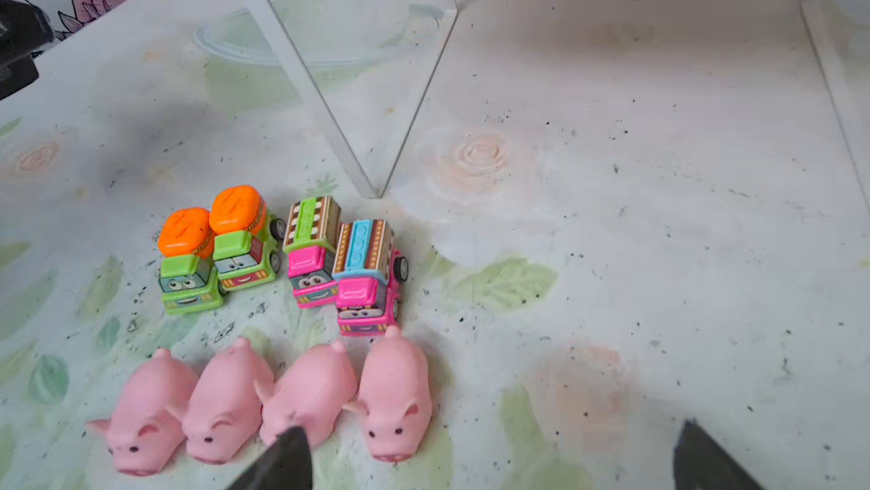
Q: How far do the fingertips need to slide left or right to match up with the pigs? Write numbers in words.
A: left four centimetres
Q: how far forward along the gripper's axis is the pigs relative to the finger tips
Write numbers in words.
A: seven centimetres
